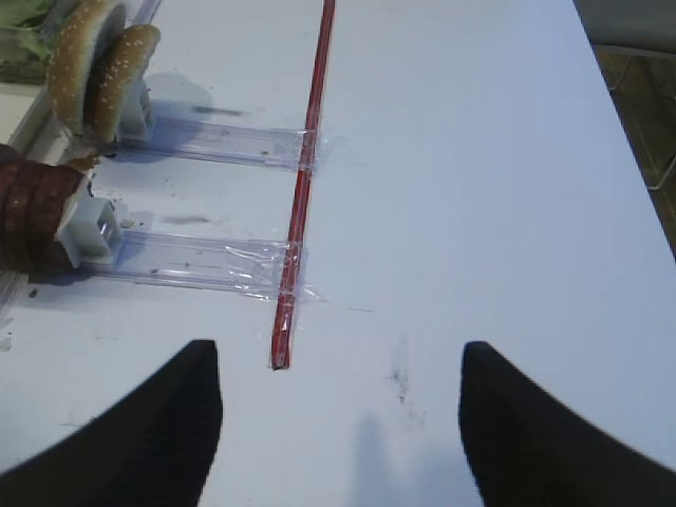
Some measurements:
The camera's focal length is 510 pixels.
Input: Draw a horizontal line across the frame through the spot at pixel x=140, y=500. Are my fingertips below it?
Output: No.
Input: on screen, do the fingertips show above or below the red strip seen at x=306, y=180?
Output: Below.
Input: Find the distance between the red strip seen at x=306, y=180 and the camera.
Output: 36.2 centimetres.
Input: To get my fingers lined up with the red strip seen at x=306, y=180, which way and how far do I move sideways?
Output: 2.2 centimetres to the left.
